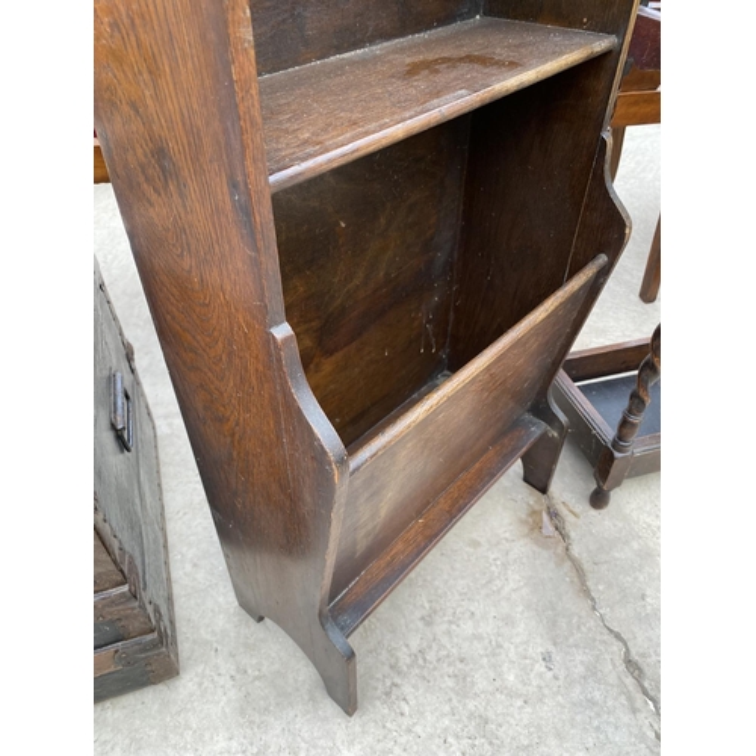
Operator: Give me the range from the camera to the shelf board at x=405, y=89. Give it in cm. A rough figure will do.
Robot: roughly 118 cm
